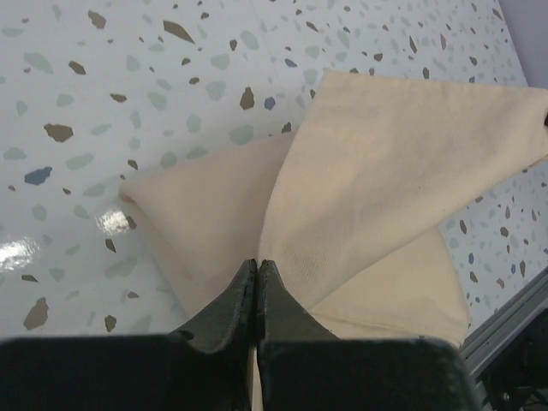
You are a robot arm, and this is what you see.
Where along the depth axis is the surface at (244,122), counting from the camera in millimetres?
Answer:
Maybe 339 mm.
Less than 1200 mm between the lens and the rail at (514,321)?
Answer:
yes
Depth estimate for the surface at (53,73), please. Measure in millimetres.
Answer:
That's 268 mm.
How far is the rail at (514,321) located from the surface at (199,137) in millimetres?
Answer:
The distance is about 511 mm.
